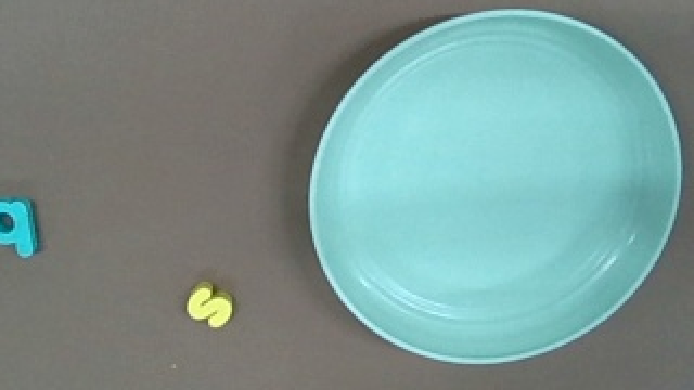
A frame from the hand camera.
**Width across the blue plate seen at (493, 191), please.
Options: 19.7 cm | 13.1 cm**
19.7 cm

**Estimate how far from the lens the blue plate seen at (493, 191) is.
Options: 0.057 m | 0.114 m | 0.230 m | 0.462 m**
0.462 m

